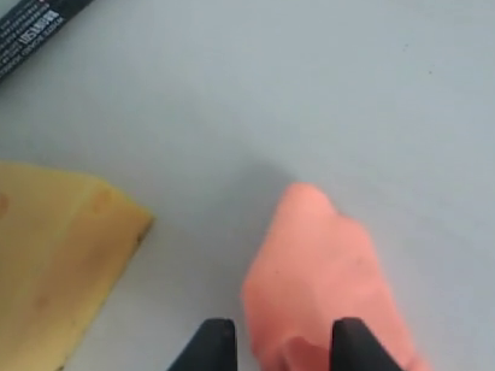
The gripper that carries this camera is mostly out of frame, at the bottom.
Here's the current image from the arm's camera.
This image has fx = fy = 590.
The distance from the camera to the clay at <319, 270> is 6 inches.
